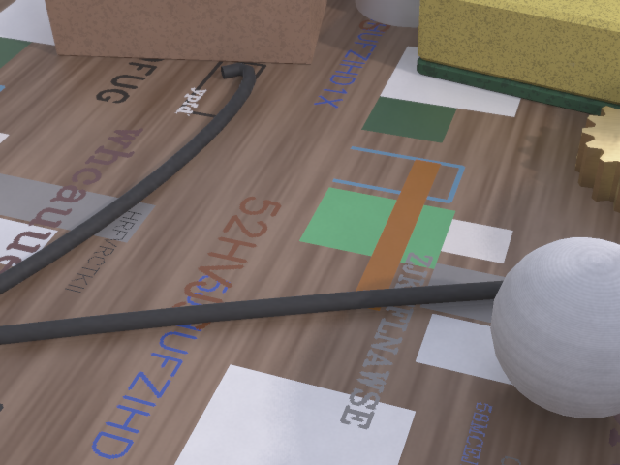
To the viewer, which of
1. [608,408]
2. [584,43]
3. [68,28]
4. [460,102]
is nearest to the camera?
[608,408]

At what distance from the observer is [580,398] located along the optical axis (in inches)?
7.99

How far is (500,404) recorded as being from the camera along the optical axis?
0.228 m

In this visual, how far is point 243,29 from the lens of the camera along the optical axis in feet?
1.164

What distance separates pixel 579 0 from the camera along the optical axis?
31.8 cm

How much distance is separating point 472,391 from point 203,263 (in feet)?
0.292

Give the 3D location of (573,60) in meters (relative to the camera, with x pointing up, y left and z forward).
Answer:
(0.060, -0.092, 0.318)

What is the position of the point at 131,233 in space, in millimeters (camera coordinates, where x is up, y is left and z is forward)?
(0, 56, 284)

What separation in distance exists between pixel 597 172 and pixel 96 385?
16.3 cm

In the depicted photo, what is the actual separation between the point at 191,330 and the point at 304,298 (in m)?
0.032

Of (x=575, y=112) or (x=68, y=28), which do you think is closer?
(x=575, y=112)

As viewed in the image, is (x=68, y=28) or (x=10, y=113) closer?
(x=10, y=113)

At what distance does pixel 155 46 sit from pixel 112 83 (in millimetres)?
24

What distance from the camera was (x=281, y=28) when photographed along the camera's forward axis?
352 mm

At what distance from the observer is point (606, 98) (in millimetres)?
320

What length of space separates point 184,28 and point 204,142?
0.216 feet

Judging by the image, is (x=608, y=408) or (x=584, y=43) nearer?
(x=608, y=408)

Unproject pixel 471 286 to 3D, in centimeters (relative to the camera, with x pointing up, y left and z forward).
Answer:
(-1.5, -4.5, 25.4)

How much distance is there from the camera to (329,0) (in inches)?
15.97

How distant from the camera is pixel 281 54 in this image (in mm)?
360

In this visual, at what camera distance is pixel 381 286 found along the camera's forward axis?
262mm

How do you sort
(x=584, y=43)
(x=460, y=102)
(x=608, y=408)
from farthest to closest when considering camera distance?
(x=460, y=102), (x=584, y=43), (x=608, y=408)

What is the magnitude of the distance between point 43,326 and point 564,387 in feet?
0.448
